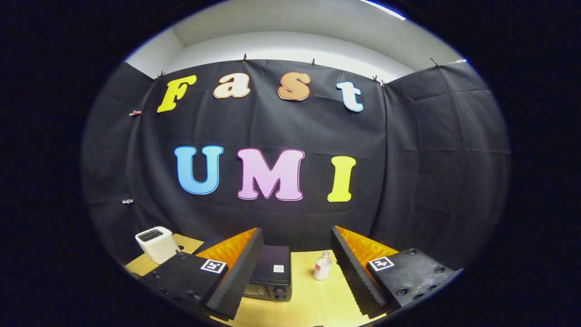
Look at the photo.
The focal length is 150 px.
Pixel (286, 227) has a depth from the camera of 86.1 centimetres.
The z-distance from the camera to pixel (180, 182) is 75.1 centimetres.
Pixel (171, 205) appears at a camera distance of 73.9 centimetres.
